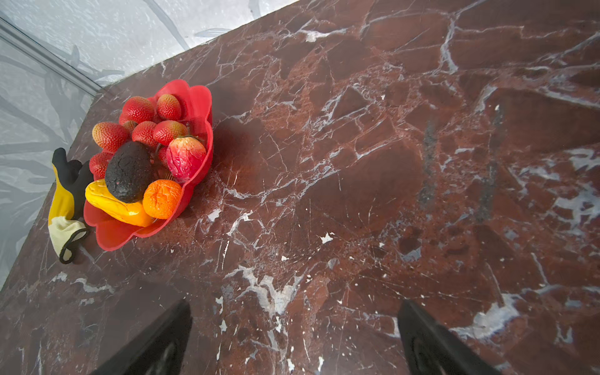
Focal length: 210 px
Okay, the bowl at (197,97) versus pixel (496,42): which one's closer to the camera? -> Pixel (496,42)
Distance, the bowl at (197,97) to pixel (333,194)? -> 25.2 centimetres
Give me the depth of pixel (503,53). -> 21.0 centimetres
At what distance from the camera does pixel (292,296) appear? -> 21.1 centimetres
